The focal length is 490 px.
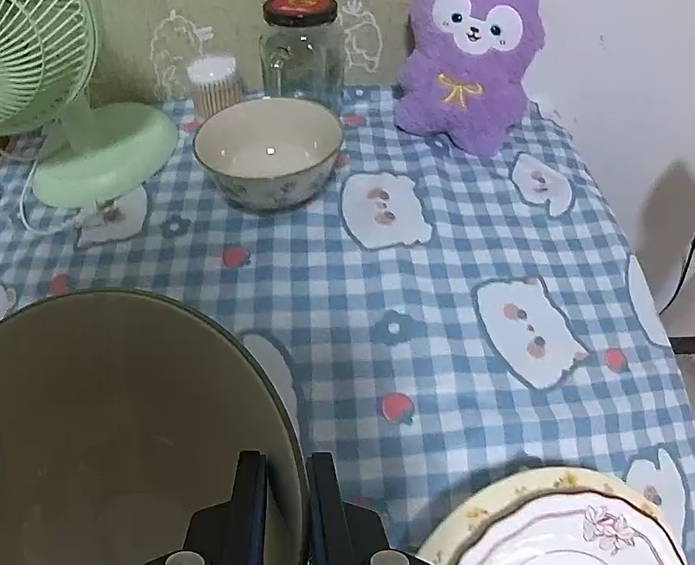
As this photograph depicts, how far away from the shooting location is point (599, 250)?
0.431 metres

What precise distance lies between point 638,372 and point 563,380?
0.255 ft

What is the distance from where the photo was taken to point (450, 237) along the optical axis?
17.00 inches

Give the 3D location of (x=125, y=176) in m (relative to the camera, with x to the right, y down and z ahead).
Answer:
(-0.221, -0.114, 0.458)

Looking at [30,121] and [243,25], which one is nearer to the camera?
[30,121]

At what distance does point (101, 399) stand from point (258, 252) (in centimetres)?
27.9

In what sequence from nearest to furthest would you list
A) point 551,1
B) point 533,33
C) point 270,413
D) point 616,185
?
point 270,413 → point 533,33 → point 551,1 → point 616,185

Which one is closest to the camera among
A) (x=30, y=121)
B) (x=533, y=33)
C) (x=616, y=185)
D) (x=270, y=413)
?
(x=270, y=413)

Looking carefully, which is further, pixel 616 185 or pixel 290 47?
pixel 616 185

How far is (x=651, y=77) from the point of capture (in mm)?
555

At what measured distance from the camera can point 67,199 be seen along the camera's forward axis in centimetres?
44.5

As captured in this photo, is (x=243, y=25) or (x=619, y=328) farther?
(x=243, y=25)

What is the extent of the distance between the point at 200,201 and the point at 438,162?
24.0cm

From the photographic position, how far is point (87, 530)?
13.1cm

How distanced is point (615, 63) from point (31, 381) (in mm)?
705

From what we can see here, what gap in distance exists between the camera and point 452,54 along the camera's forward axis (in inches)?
17.60

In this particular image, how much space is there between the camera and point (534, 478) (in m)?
0.264

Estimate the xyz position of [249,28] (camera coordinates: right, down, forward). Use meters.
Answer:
(-0.101, -0.295, 0.504)

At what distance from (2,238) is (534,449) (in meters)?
0.525

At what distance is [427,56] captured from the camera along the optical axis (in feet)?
1.525

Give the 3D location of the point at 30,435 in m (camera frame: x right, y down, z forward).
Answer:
(-0.103, 0.048, 0.130)

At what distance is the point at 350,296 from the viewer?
15.29 inches

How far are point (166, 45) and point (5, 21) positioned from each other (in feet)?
0.913
